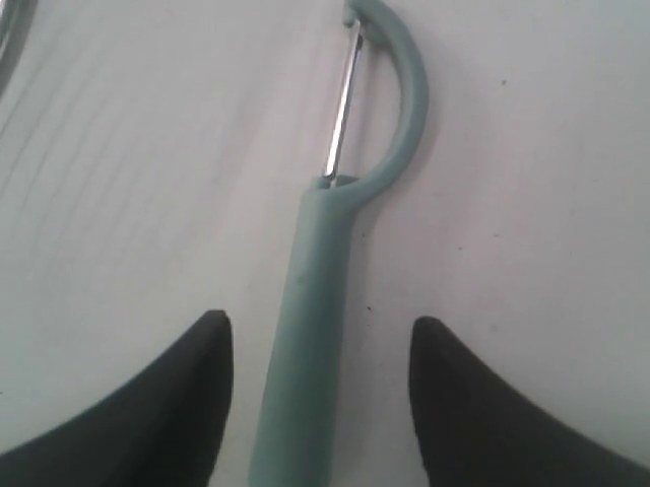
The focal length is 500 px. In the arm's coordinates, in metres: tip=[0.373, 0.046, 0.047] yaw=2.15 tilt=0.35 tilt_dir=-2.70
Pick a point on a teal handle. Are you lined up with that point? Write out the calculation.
Teal handle: at (316, 304)
Where the gripper would land: (315, 330)
Error right in the picture ≈ 0.000 m
Error up in the picture ≈ 0.007 m
Picture right, in the arm's axes = (cos(yaw), sin(yaw)) = (cos(2.15), sin(2.15)) = (-0.547, 0.837)
Picture up, in the arm's axes = (-sin(yaw), cos(yaw)) = (-0.837, -0.547)
Move = error right × picture right + error up × picture up = 0.000 × (-0.547, 0.837) + 0.007 × (-0.837, -0.547) = (-0.006, -0.004) m
Goal = tip + move = (0.373, 0.046) + (-0.006, -0.004) = (0.367, 0.042) m
Distance to move = √((-0.006)² + (-0.004)²) = 0.007 m
Lined up (within 0.02 m)? 0.007 < 0.02, so yes
